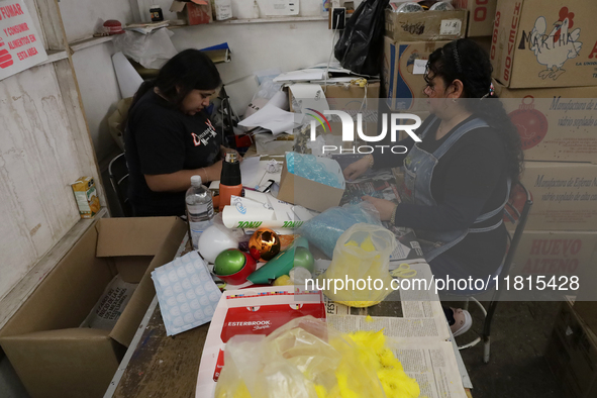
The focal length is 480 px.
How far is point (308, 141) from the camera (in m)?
2.450
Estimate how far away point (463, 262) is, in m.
1.855
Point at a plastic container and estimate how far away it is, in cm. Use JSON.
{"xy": [198, 209], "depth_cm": 162.7}
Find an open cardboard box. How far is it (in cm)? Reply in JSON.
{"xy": [311, 188], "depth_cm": 172.8}
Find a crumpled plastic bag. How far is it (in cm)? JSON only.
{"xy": [336, 224], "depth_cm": 158.1}
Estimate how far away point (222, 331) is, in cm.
123.3
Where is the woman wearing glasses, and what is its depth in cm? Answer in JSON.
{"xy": [455, 171], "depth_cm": 171.0}
